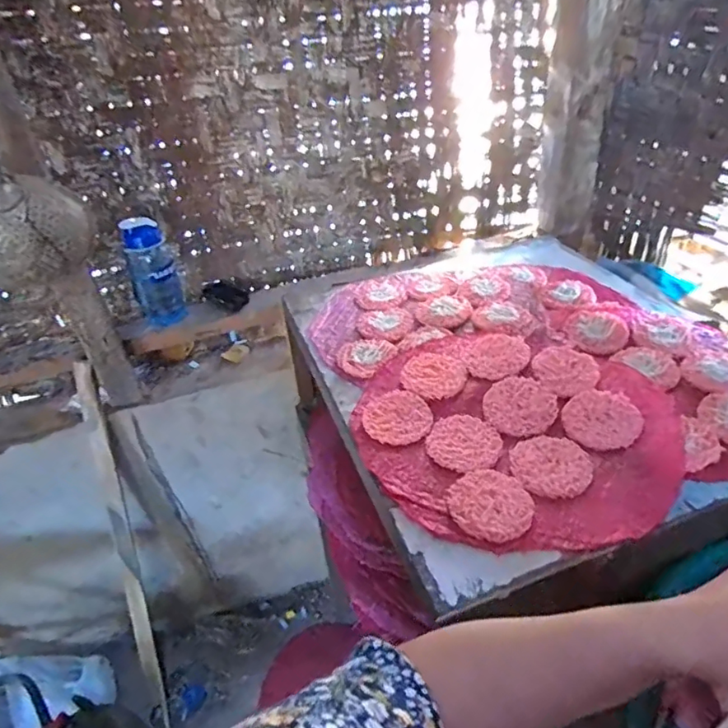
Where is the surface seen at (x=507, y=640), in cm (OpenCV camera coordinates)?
(9.4, 18.0, 34.3)

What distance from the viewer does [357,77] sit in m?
1.013

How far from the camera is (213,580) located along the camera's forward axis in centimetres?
137.4

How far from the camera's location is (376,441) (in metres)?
0.597

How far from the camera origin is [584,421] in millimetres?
589

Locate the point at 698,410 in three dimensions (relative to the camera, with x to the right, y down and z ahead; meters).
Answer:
(0.380, 0.053, 0.596)

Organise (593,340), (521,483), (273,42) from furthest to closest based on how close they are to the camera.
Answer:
(273,42), (593,340), (521,483)

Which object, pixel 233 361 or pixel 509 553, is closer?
pixel 509 553

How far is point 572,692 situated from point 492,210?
1.066 meters

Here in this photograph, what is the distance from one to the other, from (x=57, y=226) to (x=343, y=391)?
0.490 m

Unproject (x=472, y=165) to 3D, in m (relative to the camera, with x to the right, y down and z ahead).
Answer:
(0.236, -0.433, 1.143)

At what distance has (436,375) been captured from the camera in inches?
26.21

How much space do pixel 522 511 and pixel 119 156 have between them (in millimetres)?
892

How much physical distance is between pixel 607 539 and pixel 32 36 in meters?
1.035

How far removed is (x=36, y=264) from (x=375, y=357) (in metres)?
0.530

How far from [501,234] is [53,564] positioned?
1254mm

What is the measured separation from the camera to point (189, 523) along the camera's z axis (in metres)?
1.256

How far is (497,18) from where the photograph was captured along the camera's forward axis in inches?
39.80

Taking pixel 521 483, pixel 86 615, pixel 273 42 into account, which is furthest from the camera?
pixel 86 615

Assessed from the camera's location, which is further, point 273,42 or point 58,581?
point 58,581

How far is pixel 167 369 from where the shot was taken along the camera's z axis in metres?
1.115

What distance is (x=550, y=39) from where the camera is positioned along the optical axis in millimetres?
1039
